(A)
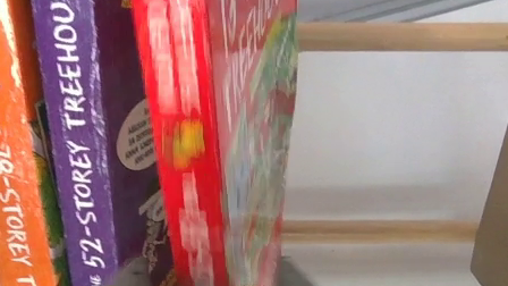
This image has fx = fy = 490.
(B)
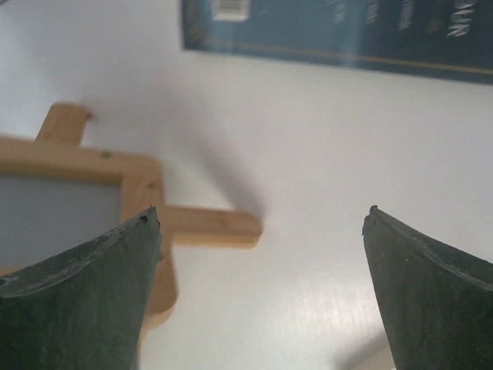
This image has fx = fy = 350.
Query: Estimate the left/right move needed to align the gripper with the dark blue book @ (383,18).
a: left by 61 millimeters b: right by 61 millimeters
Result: b
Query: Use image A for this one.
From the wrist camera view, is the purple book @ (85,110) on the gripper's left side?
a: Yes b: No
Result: a
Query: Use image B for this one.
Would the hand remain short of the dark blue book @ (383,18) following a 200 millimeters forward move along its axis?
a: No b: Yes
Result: a
